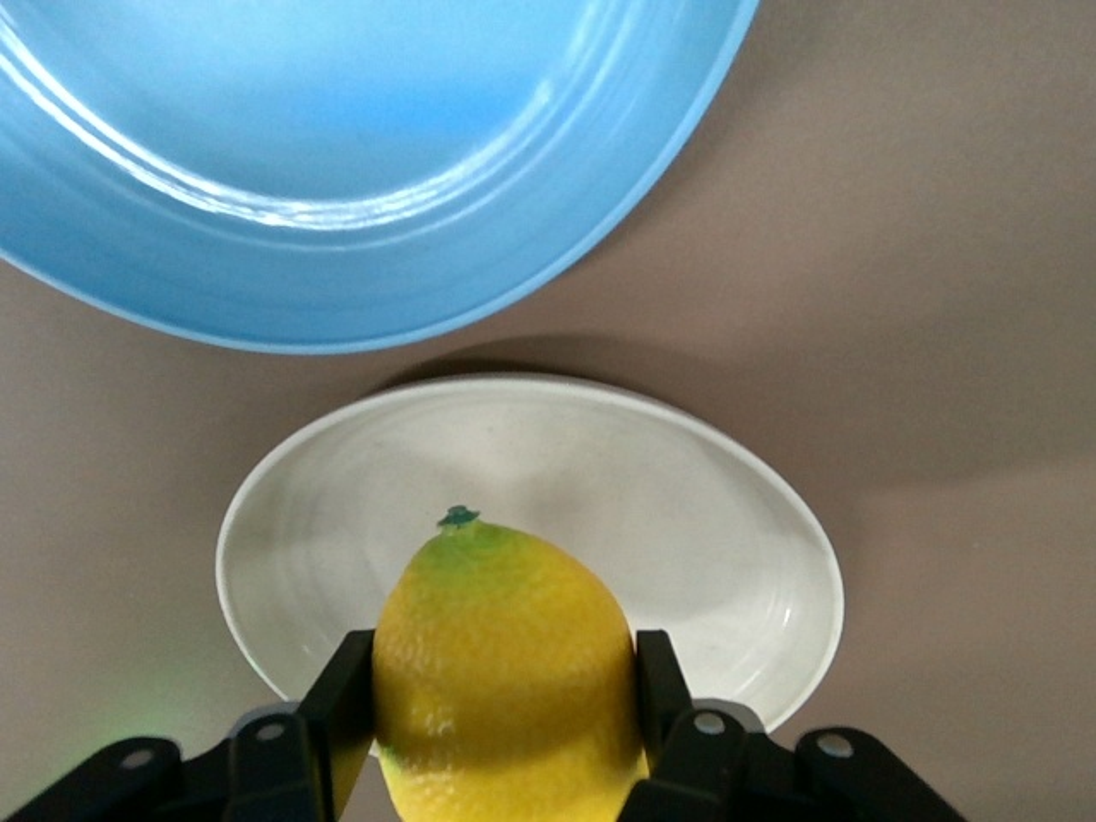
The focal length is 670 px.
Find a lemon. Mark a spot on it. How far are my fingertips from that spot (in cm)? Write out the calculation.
Where the fingertips would meet: at (508, 655), depth ~ 16.4 cm
Lemon: at (500, 670), depth ~ 12.1 cm
Ahead = object depth - fingertip depth = 12.1 - 16.4 = -4.3 cm
Right of the fingertips ~ 0.1 cm
Down from the fingertips ~ -1.3 cm
Total distance = sqrt(ahead**2 + right**2 + down**2) = sqrt((-4.3)**2 + 0.1**2 + (-1.3)**2) = 4.5 cm
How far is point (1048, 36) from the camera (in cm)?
13.1
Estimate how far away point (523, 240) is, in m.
0.135
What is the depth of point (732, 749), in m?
0.106
